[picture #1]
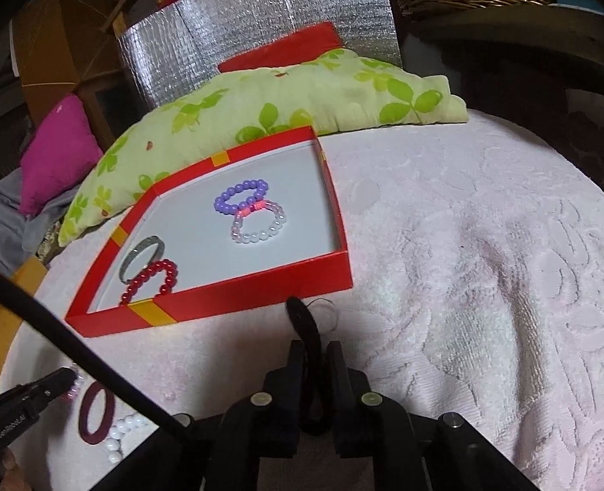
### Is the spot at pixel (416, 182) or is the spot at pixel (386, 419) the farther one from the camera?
the spot at pixel (416, 182)

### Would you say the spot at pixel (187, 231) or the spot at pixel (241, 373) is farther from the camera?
the spot at pixel (187, 231)

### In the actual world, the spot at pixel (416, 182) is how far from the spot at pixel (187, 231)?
235 mm

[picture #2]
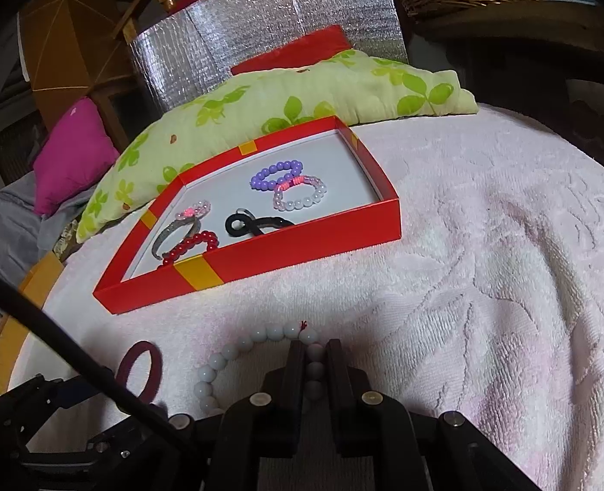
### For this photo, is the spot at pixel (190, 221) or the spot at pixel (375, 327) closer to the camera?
the spot at pixel (375, 327)

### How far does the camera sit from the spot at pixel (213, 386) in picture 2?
120 mm

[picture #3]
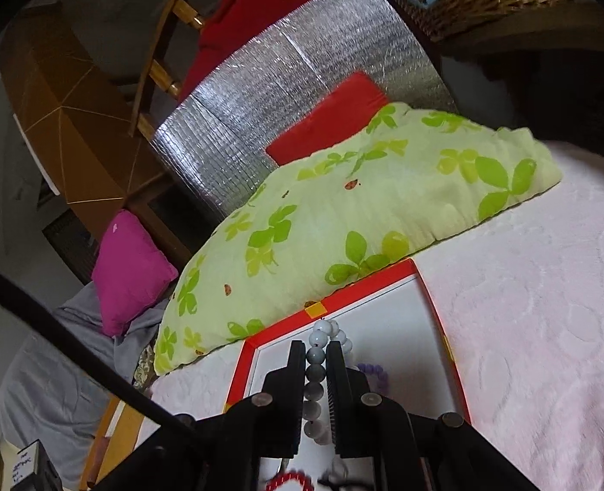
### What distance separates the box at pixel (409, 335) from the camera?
235 mm

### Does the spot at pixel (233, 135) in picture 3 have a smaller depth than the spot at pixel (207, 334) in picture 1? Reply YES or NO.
NO

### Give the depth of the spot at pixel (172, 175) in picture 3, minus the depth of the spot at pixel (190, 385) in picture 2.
874 mm

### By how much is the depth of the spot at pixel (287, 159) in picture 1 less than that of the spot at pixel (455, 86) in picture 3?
302 mm

